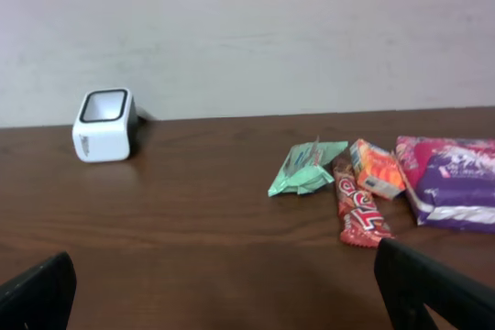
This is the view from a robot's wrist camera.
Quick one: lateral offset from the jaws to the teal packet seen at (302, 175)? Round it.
4 inches to the right
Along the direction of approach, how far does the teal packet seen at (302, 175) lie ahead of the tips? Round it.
10 inches
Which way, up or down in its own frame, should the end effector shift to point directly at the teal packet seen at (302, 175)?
down
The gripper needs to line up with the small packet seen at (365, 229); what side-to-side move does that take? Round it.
6 inches to the right
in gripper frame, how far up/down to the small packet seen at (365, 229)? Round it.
5 inches down
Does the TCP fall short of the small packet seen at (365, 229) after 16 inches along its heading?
no
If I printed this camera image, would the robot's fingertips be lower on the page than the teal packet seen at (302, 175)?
yes
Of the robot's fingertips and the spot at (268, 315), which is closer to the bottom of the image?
the spot at (268, 315)
